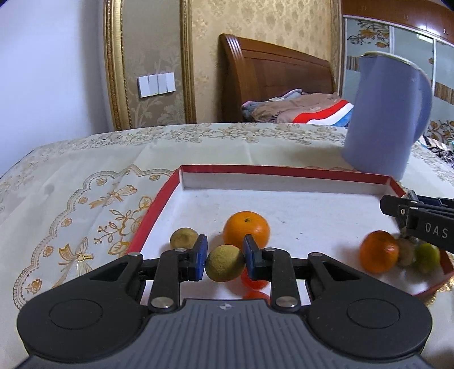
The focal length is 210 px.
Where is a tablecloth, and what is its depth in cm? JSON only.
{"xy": [85, 176], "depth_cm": 32.4}
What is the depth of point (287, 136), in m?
0.469
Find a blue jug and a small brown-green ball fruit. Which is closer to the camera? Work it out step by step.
Blue jug: pixel (389, 113), depth ≈ 26.5 cm
Small brown-green ball fruit: pixel (224, 262), depth ≈ 12.5 cm
Depths: 12.5 < 26.5
Closer: small brown-green ball fruit
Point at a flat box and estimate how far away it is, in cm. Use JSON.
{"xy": [182, 182], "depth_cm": 27.3}
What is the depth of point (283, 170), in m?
0.264
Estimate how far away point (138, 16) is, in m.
0.579
